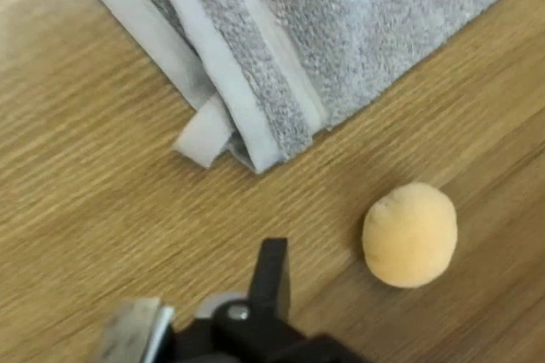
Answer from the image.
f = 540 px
[request] Judging by the image, how wide do you think the tan plushie is?
[reply] around 1.8 inches
[request] Estimate depth: the tan plushie.
[reply] around 10.2 inches
[request] What's the camera depth reading for the towel at (315, 11)?
[reply] around 8.7 inches
